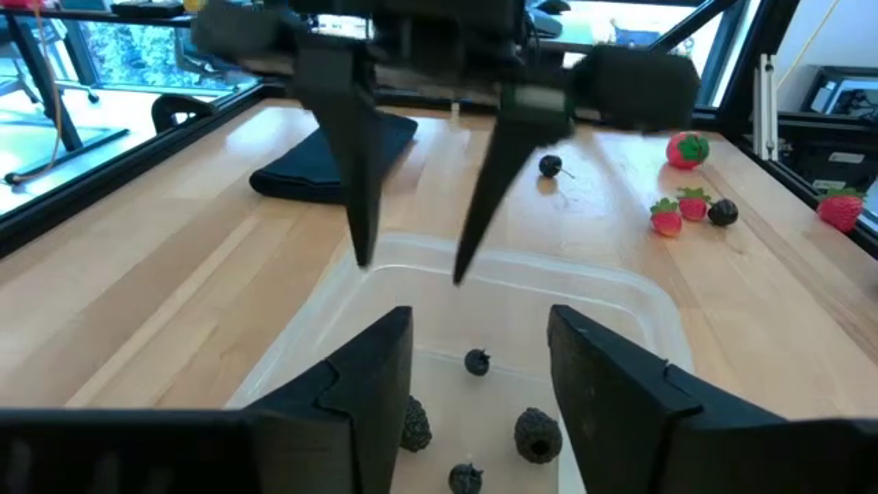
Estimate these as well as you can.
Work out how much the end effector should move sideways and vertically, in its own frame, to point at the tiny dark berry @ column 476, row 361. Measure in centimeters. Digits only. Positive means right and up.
(0.9, -9.6)
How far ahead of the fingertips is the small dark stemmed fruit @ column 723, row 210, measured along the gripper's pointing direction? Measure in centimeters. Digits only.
33.2
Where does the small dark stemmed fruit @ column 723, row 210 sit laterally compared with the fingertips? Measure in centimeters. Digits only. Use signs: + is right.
26.8
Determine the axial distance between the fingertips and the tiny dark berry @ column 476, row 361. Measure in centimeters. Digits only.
13.0
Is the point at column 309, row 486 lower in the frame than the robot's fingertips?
Yes.
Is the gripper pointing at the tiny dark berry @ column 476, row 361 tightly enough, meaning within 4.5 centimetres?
No.
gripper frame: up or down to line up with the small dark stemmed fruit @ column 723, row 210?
down
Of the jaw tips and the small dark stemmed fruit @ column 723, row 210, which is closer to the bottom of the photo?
The jaw tips.
